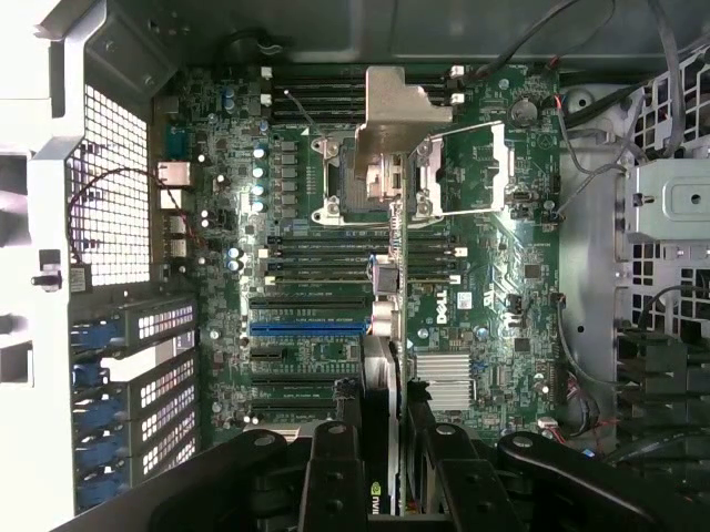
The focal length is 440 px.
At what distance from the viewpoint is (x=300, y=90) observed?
0.339 m

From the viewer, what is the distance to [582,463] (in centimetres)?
9.2

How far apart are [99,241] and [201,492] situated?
210 mm

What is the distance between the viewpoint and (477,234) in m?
0.342

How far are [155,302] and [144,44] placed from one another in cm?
15.5

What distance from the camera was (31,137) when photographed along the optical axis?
0.213 metres

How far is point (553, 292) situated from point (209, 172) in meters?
0.286

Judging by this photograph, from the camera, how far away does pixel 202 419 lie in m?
0.349

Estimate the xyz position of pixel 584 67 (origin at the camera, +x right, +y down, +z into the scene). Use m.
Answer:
(0.183, -0.162, 0.343)

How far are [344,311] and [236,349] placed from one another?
9.1 centimetres

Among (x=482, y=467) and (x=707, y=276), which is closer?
(x=482, y=467)

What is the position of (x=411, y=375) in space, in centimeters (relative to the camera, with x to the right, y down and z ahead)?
(4.5, 8.1, 34.2)

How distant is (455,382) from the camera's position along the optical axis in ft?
1.117

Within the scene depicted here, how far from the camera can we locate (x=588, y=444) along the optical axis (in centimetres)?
33.8

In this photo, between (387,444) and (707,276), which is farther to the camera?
(707,276)

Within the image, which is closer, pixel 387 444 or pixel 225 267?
pixel 387 444

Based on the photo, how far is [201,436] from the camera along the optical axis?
34.9 cm

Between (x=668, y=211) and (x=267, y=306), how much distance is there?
274mm

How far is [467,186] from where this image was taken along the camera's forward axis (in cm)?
34.2

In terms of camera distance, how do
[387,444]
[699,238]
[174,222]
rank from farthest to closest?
[174,222] → [699,238] → [387,444]

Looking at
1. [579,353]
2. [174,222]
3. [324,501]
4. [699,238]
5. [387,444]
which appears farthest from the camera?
[579,353]

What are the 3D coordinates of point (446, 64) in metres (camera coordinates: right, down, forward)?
(0.072, -0.160, 0.337)

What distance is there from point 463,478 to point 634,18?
12.99 inches
